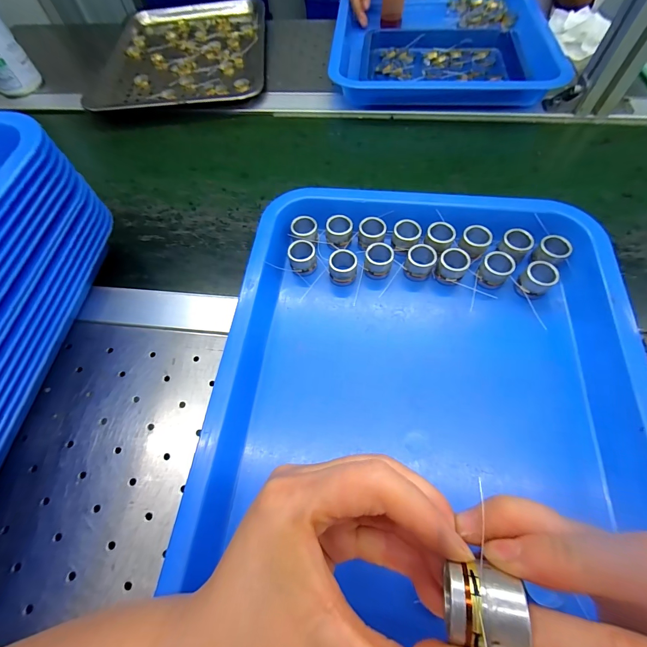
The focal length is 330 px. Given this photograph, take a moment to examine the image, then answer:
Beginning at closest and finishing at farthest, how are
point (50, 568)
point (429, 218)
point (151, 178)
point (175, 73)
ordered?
point (50, 568) < point (429, 218) < point (151, 178) < point (175, 73)

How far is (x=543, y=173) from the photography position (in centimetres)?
38.2

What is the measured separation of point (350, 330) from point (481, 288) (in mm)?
124

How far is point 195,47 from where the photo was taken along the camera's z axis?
0.540 m

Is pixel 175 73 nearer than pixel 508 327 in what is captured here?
No

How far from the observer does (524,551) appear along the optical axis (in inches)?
4.37

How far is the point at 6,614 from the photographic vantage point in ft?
0.672

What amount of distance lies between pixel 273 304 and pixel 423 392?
0.146 m

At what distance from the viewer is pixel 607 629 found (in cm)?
9.8

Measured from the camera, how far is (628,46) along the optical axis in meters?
0.361

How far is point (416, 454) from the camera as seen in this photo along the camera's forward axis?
0.238 m

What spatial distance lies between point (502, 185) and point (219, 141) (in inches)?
13.89

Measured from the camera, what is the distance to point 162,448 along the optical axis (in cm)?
25.0

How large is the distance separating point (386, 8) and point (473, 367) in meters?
0.601

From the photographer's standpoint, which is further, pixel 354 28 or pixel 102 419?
pixel 354 28

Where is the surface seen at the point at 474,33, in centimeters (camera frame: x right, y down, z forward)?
(21.9, -42.1, 48.6)

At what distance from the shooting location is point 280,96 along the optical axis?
46.8 cm

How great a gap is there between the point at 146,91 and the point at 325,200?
0.382 meters

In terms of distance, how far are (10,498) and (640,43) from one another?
0.712 m

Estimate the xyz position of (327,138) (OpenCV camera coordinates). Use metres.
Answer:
(0.004, -0.237, 0.422)

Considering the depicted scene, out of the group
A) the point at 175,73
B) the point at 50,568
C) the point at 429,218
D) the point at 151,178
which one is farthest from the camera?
the point at 175,73

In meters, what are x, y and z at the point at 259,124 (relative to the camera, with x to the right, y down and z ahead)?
(-0.086, -0.269, 0.445)
